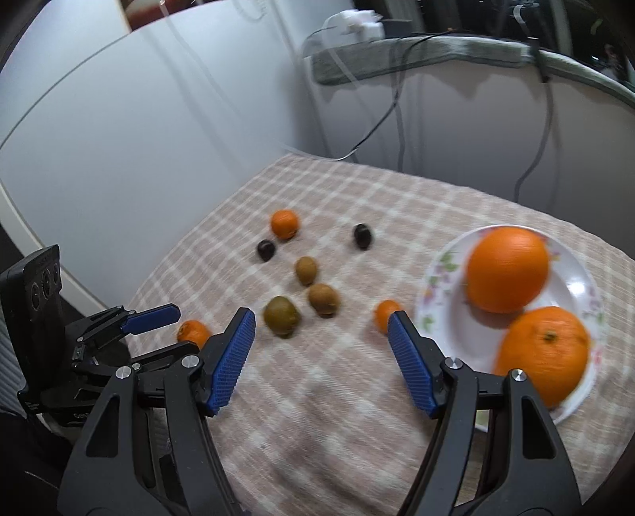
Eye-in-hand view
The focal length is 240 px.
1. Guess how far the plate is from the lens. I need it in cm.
15.8
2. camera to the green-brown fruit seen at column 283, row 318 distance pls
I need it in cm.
20.2
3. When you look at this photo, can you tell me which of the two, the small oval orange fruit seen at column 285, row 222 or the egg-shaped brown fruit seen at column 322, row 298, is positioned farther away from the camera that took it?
small oval orange fruit
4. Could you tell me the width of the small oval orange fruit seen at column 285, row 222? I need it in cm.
3.6
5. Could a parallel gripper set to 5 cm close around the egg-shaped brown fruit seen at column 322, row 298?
Yes
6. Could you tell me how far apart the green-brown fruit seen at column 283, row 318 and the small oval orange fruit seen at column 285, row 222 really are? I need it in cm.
12.8
